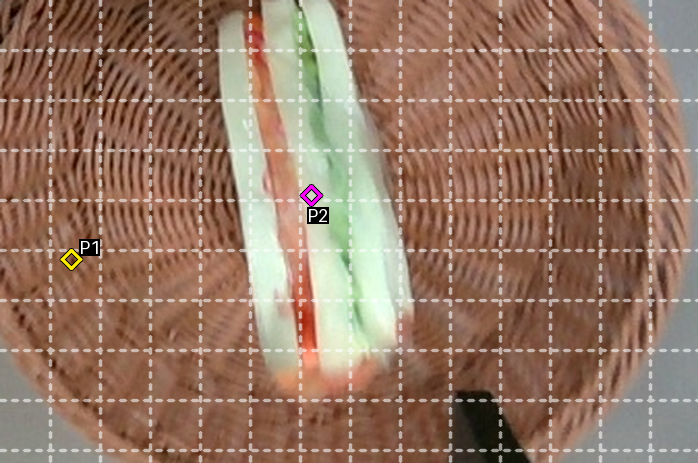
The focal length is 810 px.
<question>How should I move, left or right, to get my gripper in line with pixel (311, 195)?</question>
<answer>right</answer>
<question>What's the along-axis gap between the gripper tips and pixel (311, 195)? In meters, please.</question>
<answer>0.119 m</answer>
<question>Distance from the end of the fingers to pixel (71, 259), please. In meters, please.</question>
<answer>0.233 m</answer>
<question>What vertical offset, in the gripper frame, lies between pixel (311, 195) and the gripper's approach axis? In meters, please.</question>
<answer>up by 0.016 m</answer>
